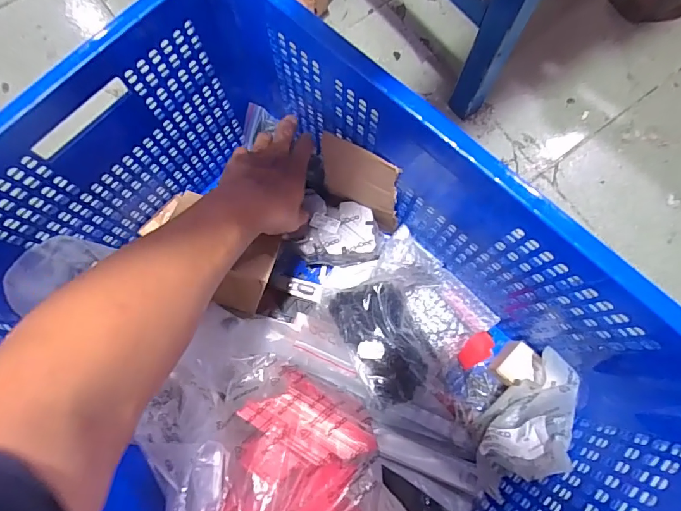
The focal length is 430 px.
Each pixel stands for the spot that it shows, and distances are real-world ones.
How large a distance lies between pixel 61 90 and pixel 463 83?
0.513 m

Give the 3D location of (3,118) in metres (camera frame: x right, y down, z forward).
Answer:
(-0.279, -0.113, 0.352)

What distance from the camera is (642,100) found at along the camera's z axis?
712mm

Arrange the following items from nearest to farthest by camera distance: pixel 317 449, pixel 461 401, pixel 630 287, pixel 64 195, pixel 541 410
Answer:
pixel 630 287 → pixel 317 449 → pixel 64 195 → pixel 541 410 → pixel 461 401

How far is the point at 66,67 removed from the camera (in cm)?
36.4

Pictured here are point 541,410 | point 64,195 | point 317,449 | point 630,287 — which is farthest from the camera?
point 541,410

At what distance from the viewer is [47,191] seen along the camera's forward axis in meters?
0.430

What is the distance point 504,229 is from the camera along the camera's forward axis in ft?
1.261

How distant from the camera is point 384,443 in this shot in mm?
502

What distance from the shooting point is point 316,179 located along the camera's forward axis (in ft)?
1.916

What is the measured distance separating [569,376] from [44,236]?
0.628 m

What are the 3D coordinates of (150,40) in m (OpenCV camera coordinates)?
(-0.179, -0.203, 0.401)

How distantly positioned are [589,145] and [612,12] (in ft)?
0.890

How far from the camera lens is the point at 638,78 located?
28.47 inches

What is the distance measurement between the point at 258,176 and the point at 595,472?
43.3 cm

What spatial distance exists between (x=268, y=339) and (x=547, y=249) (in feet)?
1.069

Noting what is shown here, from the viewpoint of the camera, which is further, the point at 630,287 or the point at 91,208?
the point at 91,208

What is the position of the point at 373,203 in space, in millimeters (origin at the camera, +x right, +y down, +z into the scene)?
(42, -65, 539)

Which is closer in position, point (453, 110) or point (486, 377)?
point (486, 377)

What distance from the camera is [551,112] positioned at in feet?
2.327

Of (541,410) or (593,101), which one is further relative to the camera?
(593,101)

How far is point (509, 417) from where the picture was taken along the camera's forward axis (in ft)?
1.707

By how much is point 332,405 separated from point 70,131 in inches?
14.31
